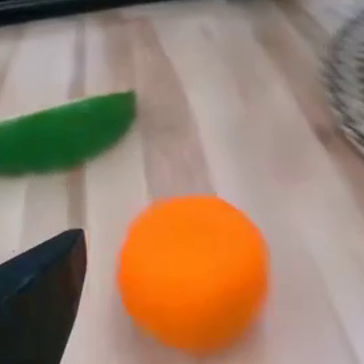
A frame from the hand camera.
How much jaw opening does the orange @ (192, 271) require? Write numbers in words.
seven centimetres

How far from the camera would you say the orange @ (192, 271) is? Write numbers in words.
nineteen centimetres

